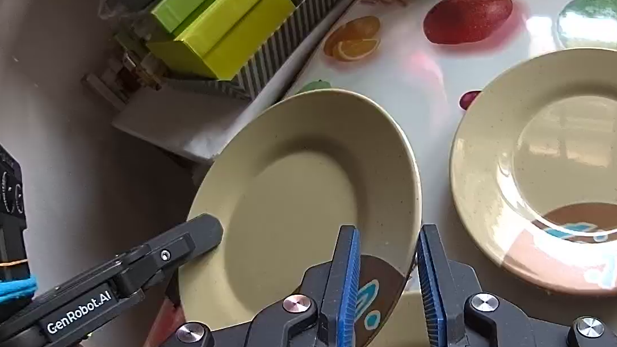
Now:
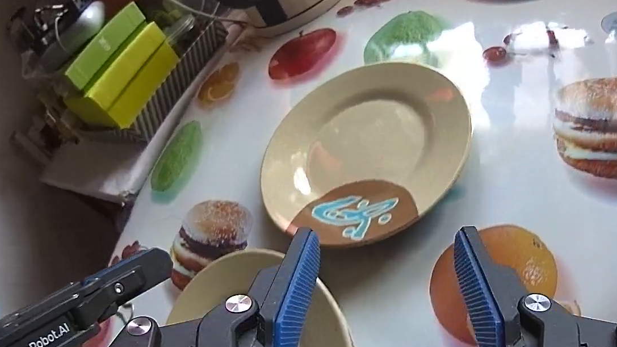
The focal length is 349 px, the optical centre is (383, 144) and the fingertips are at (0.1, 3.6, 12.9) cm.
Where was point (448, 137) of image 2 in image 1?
out of view
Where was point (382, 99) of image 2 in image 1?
[606, 97]
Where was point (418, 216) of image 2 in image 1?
out of view
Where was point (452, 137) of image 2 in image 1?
out of view
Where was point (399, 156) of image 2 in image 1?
out of view
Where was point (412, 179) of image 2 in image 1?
out of view
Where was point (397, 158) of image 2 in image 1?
out of view
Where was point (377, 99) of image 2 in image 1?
[600, 95]
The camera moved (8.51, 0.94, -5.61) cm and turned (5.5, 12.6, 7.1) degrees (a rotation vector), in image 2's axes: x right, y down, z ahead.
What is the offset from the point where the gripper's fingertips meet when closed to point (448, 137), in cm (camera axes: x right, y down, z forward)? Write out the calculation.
In image 1: out of view, so can't triangulate
Depth ≈ 20.7 cm
Right of the camera = (x - centre x) * depth / focal length = (448 - 383) * 20.7 / 349 = 3.9 cm
Down from the camera = (y - centre y) * depth / focal length = (137 - 144) * 20.7 / 349 = -0.4 cm
From the fingertips = (right, down, depth) - fingertips = (3.9, -0.4, 20.7) - (0.1, 3.6, 12.9) = (3.8, -4.0, 7.8) cm
Between the fingers? no
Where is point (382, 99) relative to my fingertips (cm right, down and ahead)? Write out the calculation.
In image 1: (606, 97)
Lens distortion: too large to triangulate
Depth ≈ 25.6 cm
Right of the camera = (x - centre x) * depth / focal length = (382 - 383) * 25.6 / 349 = -0.1 cm
Down from the camera = (y - centre y) * depth / focal length = (99 - 144) * 25.6 / 349 = -3.3 cm
From the fingertips = (right, down, depth) - fingertips = (-0.1, -3.3, 25.6) - (0.1, 3.6, 12.9) = (-0.2, -6.9, 12.7) cm
Between the fingers? no
